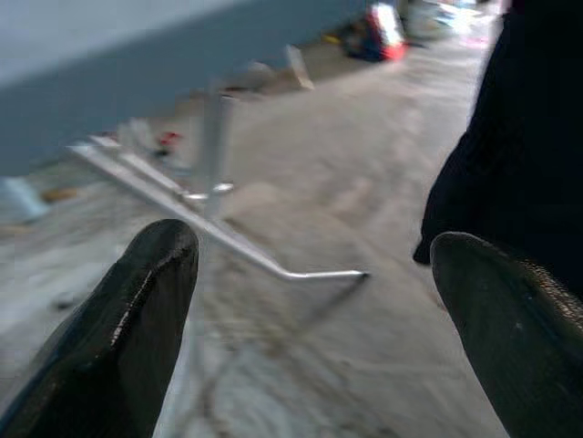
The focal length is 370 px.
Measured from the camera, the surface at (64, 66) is 18.1 cm away.
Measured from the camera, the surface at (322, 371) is 81.1 cm away.
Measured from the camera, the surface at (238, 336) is 87.8 cm away.
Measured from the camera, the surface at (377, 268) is 97.2 cm away.
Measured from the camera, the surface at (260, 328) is 88.5 cm away.
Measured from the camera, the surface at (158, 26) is 20.6 cm away.
